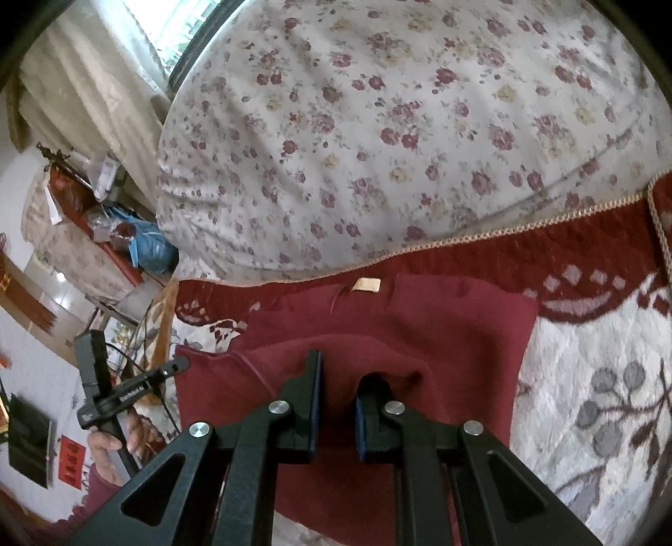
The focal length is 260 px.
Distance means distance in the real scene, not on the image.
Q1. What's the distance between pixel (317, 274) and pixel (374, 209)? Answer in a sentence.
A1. In the real scene, pixel (317, 274) and pixel (374, 209) are separated by 179 millimetres, point to point.

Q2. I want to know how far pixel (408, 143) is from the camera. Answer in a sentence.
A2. Pixel (408, 143) is at a depth of 271 millimetres.

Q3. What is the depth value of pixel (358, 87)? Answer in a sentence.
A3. Along the camera's viewing axis, pixel (358, 87) is 267 millimetres out.

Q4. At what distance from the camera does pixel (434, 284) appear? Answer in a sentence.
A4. Pixel (434, 284) sits 272 millimetres from the camera.

